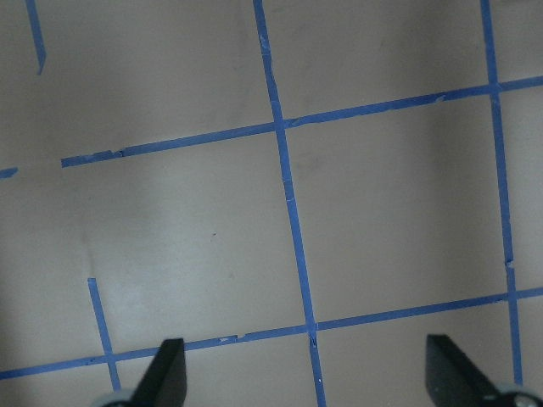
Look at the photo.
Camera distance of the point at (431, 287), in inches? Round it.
Maybe 18in.

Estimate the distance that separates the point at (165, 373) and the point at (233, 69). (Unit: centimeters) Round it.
Just about 37cm.

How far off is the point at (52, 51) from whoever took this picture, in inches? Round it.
Maybe 17in.

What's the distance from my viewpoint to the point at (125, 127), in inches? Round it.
17in from the camera.

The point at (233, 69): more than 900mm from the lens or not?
No.

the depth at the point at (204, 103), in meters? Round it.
About 0.43m.

